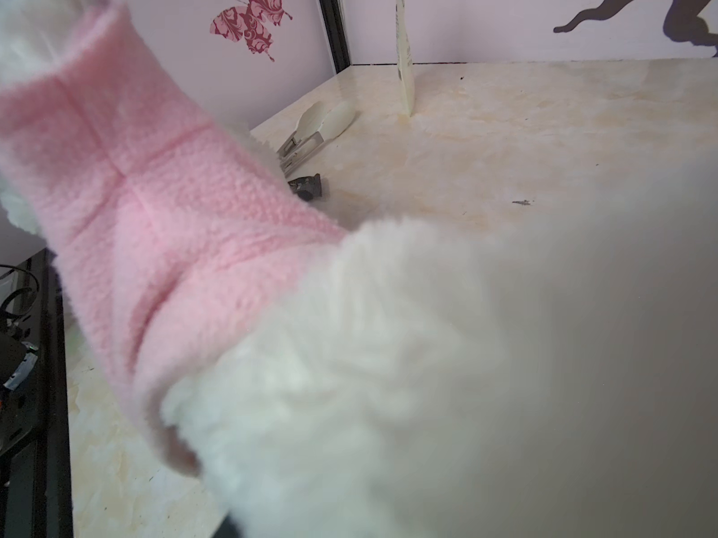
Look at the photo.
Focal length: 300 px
Measure how far the point at (275, 490) and the point at (199, 38) are from each other.
[1] 1.161 m
[2] 0.714 m
[2]
How far away from the viewer does the point at (661, 196) sit?
[1] 0.262 m
[2] 0.511 m
[1]
What depth would a depth sensor at the camera report for the point at (275, 490)?
[1] 0.020 m
[2] 0.065 m
[3] 0.037 m
[4] 0.011 m
[2]
Find the distance between the point at (621, 197) and the camera.
[1] 0.126 m
[2] 0.270 m
[3] 0.059 m
[2]
Is the point at (268, 419) farther from the camera than the point at (198, 499), or is it the other way around?
[1] the point at (198, 499)
[2] the point at (268, 419)
[1]
Would you say the point at (199, 38) is behind the point at (484, 225), depth-wise, from the camera's view?
[1] Yes
[2] No
[1]
I need the actual distance from the point at (661, 196) to the point at (198, 499), not the on-screen one.
[1] 0.392 m
[2] 0.216 m
[1]
